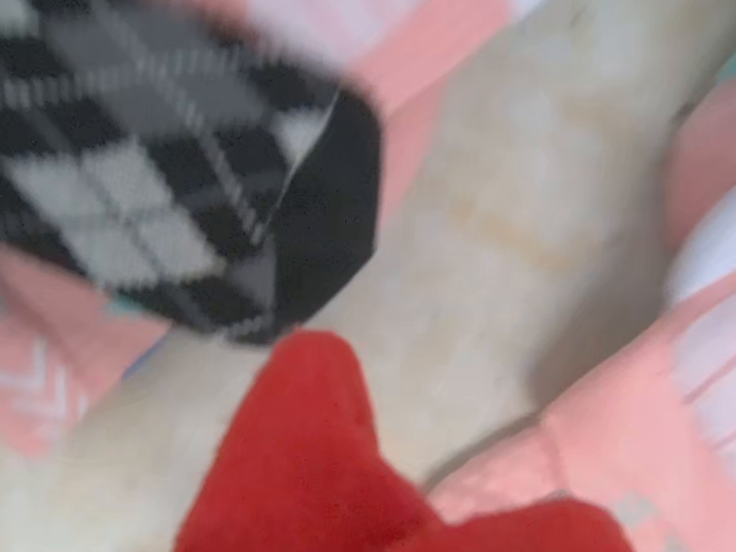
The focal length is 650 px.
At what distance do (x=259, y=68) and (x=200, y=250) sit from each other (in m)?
0.045

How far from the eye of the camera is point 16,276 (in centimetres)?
17.9

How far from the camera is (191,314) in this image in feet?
0.565

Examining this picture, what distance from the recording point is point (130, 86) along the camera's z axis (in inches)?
6.75

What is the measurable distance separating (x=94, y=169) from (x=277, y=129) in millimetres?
46

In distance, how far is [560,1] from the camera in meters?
0.251

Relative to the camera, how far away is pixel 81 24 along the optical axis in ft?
0.565

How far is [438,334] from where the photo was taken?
220 mm

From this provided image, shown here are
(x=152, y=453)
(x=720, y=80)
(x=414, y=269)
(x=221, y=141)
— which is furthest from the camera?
(x=720, y=80)

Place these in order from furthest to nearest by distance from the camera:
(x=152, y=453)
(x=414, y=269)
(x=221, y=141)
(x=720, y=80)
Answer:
1. (x=720, y=80)
2. (x=414, y=269)
3. (x=152, y=453)
4. (x=221, y=141)

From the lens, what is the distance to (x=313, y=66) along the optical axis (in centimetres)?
17.5

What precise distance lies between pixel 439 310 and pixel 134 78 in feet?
0.366

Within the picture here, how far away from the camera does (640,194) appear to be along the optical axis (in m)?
0.248

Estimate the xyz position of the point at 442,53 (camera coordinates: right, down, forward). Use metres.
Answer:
(0.021, -0.055, 0.191)

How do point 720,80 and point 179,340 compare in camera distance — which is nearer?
point 179,340

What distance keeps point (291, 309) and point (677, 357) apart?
0.370ft

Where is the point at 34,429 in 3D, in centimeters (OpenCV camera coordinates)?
(-8.9, 3.9, 17.2)

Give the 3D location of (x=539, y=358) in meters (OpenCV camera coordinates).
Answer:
(0.061, 0.029, 0.228)

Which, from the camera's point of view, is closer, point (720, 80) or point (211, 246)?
point (211, 246)

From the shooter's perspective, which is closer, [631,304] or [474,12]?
[474,12]

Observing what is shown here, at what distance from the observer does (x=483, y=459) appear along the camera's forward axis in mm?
212

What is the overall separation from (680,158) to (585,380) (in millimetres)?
90

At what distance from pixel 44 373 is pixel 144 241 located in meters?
0.044
